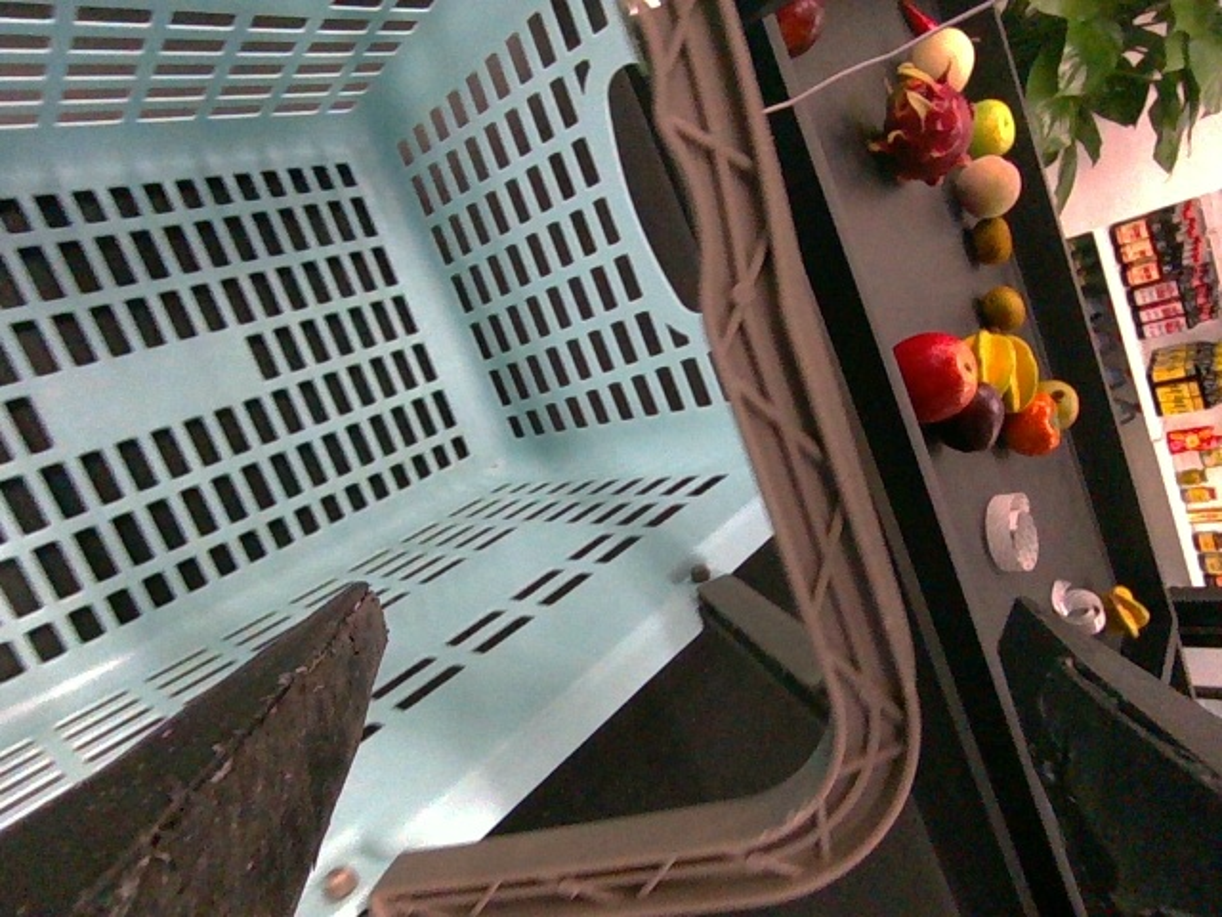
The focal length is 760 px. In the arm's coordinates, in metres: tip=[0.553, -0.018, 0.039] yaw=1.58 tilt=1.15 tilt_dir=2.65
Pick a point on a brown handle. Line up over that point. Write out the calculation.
Brown handle: pixel (802, 572)
Where the gripper would land: (73, 713)
Error right in the picture: about 0.019 m
Error up in the picture: about 0.007 m
Picture right, in the arm's axes = (cos(yaw), sin(yaw)) = (cos(1.58), sin(1.58)) = (-0.009, 1.000)
Picture up, in the arm's axes = (-sin(yaw), cos(yaw)) = (-1.000, -0.009)
Move = error right * picture right + error up * picture up = 0.019 * (-0.009, 1.000) + 0.007 * (-1.000, -0.009) = (-0.007, 0.019) m
Goal = tip + move = (0.553, -0.018) + (-0.007, 0.019) = (0.546, 0.001) m
Length of the move = sqrt((-0.007)^2 + 0.019^2) = 0.02025 m
Lined up already (within 0.02 m)? 0.02025 >= 0.02, so no
